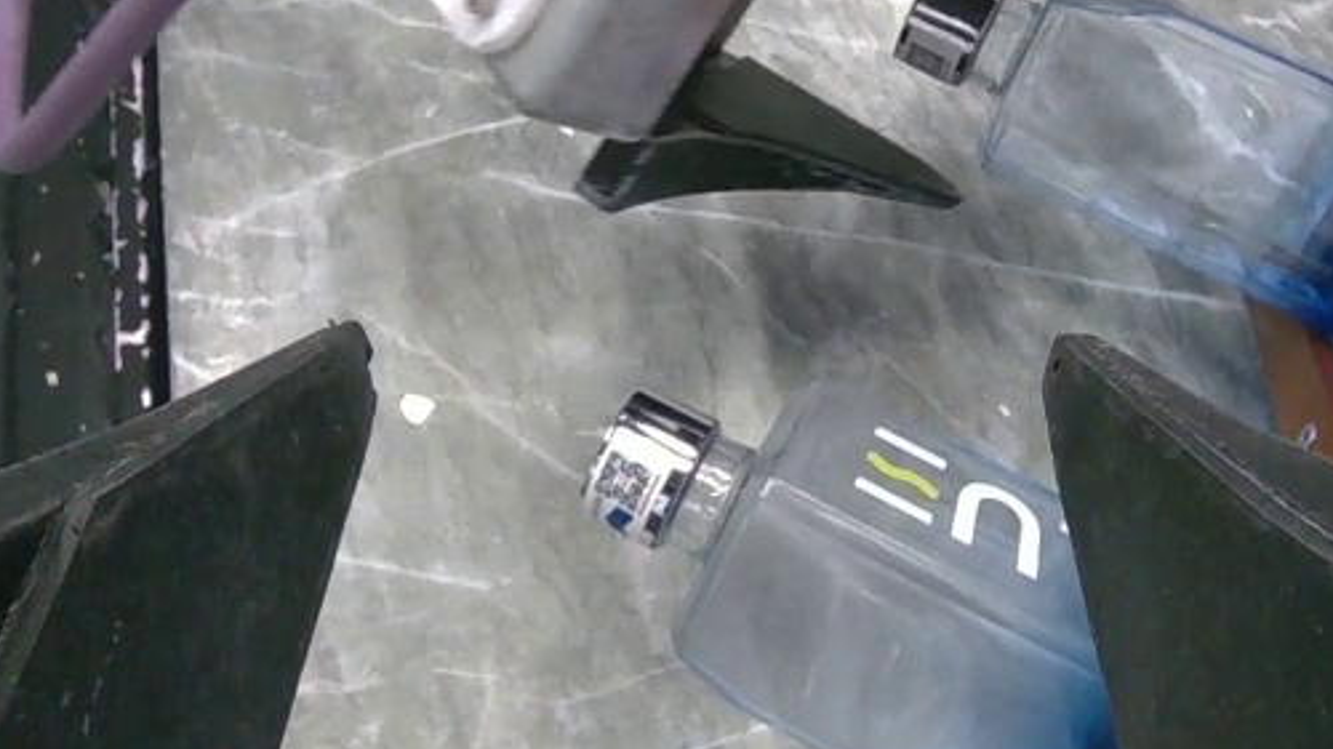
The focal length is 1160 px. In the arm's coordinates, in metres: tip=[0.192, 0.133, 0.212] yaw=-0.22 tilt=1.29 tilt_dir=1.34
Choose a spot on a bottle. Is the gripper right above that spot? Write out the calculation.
Bottle: pixel (886, 609)
Spot straight below the gripper: (690, 521)
Offset right in the picture ≈ 0.041 m
Offset up in the picture ≈ -0.020 m
Picture right, in the arm's axes = (cos(yaw), sin(yaw)) = (cos(-0.22), sin(-0.22)) = (0.976, -0.218)
Picture up, in the arm's axes = (-sin(yaw), cos(yaw)) = (0.218, 0.976)
Move = offset right × picture right + offset up × picture up = 0.041 × (0.976, -0.218) + (-0.020) × (0.218, 0.976) = (0.036, -0.028) m
Goal = tip + move = (0.192, 0.133) + (0.036, -0.028) = (0.228, 0.105) m
Distance to move = √(0.036² + (-0.028)²) = 0.046 m
Lined up (within 0.02 m)? 0.046 ≥ 0.02, so no
